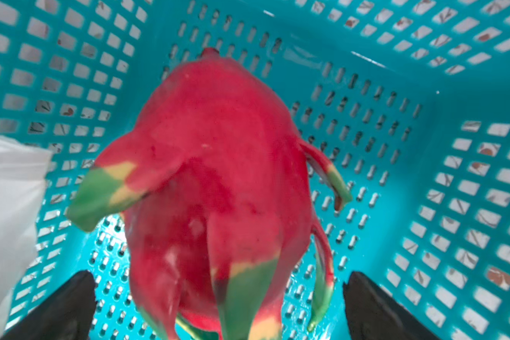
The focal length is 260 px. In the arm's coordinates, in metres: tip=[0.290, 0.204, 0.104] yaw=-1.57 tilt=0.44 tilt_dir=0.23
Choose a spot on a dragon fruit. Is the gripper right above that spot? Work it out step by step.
Dragon fruit: pixel (214, 155)
Spot straight below the gripper: (218, 286)
Offset right in the picture ≈ 0.000 m
Offset up in the picture ≈ 0.046 m
Picture right, in the arm's axes = (cos(yaw), sin(yaw)) = (cos(-1.57), sin(-1.57)) = (0.001, -1.000)
Picture up, in the arm's axes = (-sin(yaw), cos(yaw)) = (1.000, 0.001)
Move = offset right · picture right + offset up · picture up = 0.000 · (0.001, -1.000) + 0.046 · (1.000, 0.001) = (0.046, 0.000) m
Goal = tip + move = (0.290, 0.204) + (0.046, 0.000) = (0.336, 0.204) m
Length of the move = √(0.046² + 0.000²) = 0.046 m
Lined up (within 0.02 m)? 0.046 ≥ 0.02, so no
